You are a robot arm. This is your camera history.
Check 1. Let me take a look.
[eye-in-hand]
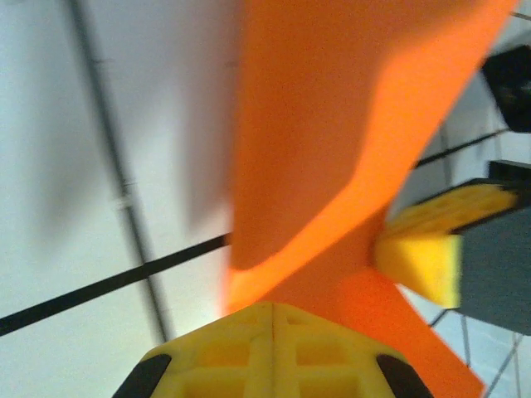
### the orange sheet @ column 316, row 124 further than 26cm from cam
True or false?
false

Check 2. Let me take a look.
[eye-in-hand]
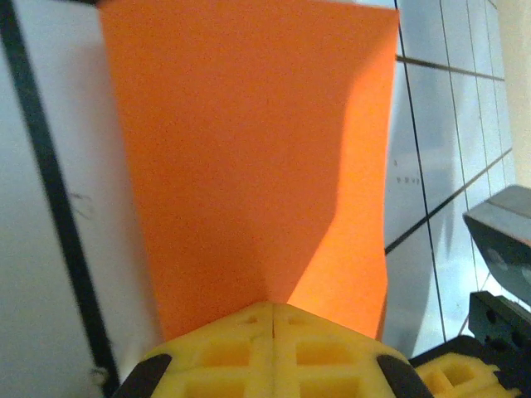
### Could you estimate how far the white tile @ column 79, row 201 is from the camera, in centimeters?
about 6.7cm

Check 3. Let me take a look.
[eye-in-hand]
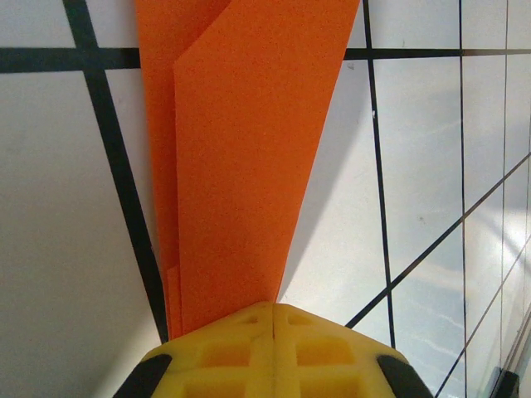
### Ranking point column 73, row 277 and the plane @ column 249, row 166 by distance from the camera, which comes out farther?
the plane @ column 249, row 166

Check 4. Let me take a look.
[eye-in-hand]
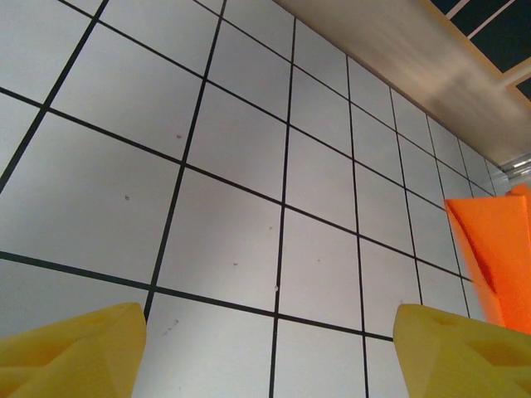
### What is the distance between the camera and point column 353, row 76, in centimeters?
about 48.3cm

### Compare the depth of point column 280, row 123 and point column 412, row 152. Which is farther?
point column 412, row 152

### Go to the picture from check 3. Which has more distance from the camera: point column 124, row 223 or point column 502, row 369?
point column 502, row 369

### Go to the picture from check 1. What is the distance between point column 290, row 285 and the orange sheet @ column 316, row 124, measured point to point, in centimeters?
about 6.2cm

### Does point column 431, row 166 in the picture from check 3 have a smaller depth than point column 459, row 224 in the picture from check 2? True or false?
true

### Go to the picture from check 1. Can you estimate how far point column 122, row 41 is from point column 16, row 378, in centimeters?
about 8.8cm

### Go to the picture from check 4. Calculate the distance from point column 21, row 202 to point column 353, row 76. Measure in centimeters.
about 44.1cm

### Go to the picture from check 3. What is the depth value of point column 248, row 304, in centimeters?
about 8.8cm

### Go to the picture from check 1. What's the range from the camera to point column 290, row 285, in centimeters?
about 12.8cm

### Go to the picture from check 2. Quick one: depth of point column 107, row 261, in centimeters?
about 7.1cm

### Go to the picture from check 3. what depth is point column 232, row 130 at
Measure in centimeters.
about 7.8cm

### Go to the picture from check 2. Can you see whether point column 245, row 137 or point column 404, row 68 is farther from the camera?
point column 404, row 68

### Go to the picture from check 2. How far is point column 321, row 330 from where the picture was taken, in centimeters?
about 7.4cm

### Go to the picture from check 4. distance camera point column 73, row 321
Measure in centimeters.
about 7.9cm

